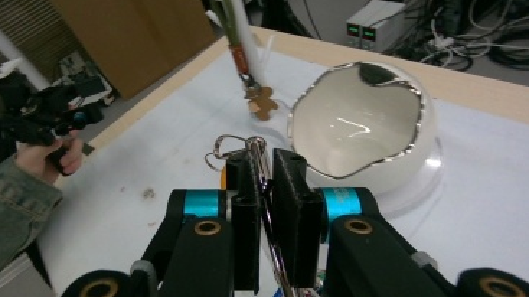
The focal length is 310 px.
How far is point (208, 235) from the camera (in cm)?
6.7
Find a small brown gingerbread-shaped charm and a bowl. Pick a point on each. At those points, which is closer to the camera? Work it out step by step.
Small brown gingerbread-shaped charm: pixel (261, 104), depth ≈ 42.3 cm
Bowl: pixel (363, 117), depth ≈ 34.9 cm
Comparison: 34.9 < 42.3
Closer to the camera: bowl
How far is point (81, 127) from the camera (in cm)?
36.9
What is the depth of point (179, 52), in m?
2.00
